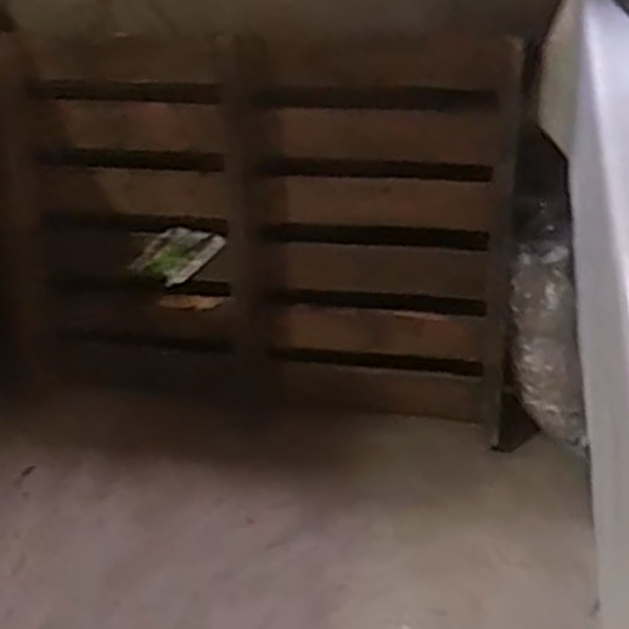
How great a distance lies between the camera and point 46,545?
4.807 ft

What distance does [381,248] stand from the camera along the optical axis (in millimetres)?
1526

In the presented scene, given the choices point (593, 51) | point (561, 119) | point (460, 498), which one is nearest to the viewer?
point (593, 51)

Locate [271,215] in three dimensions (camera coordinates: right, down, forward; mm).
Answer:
(-77, -180, 1545)

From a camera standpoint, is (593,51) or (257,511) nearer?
(593,51)

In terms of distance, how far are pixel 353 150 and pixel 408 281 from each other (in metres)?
0.253

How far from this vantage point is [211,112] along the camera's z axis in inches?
59.77

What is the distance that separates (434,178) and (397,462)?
0.507m

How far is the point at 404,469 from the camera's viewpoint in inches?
59.05

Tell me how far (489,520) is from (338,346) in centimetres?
41.7

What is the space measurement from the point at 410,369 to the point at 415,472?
0.193m

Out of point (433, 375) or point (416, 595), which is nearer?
point (416, 595)

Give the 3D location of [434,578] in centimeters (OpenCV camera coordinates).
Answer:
(19.2, 41.8, 134.5)

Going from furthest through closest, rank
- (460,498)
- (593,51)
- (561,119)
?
(460,498) → (561,119) → (593,51)

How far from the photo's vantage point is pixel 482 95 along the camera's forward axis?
1343mm

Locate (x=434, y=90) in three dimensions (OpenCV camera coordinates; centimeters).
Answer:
(19.7, -36.5, 136.3)

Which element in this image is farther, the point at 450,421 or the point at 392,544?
the point at 450,421

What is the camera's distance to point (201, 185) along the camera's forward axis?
154.2 centimetres

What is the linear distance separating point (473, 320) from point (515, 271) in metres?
0.163

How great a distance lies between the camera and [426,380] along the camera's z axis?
1.570 metres

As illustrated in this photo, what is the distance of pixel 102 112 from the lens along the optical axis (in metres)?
1.522

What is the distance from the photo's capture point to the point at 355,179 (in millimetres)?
1497

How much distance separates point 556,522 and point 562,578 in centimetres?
11.4
